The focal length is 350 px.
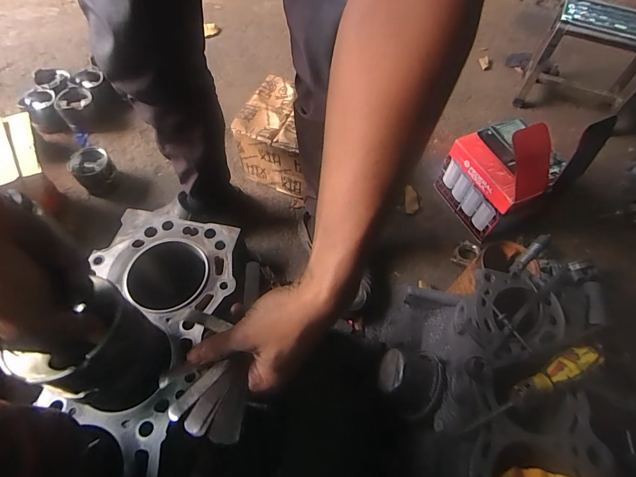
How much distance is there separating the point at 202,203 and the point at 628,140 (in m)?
1.19

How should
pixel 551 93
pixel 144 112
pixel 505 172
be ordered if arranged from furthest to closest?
pixel 551 93 > pixel 505 172 > pixel 144 112

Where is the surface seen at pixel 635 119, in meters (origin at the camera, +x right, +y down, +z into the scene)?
(0.965, -0.363, 1.055)

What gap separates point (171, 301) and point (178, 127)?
30.1 centimetres

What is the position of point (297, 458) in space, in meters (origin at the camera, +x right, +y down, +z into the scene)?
(-0.035, 0.364, 0.573)

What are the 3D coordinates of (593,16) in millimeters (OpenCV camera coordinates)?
(749, -605, 943)

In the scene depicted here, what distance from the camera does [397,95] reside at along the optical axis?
218mm

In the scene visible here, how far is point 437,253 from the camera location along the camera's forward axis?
80.5cm

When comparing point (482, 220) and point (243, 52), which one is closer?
point (482, 220)

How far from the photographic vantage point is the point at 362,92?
0.23 metres

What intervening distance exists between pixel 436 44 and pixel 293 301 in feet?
0.63

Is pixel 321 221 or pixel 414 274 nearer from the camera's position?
pixel 321 221

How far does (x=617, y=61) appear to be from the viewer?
3.520 feet

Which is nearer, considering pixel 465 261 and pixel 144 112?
pixel 144 112

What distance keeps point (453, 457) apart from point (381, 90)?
396 mm

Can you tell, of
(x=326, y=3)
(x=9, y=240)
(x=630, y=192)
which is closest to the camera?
(x=9, y=240)

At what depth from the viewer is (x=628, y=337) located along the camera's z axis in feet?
2.50

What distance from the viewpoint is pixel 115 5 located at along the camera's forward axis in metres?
0.38

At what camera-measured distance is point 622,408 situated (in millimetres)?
503

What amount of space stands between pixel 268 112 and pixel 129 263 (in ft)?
1.68

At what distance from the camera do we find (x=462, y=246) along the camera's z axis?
81.3 cm

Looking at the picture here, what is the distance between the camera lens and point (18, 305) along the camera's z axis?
0.707ft

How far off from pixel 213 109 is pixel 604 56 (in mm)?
1283
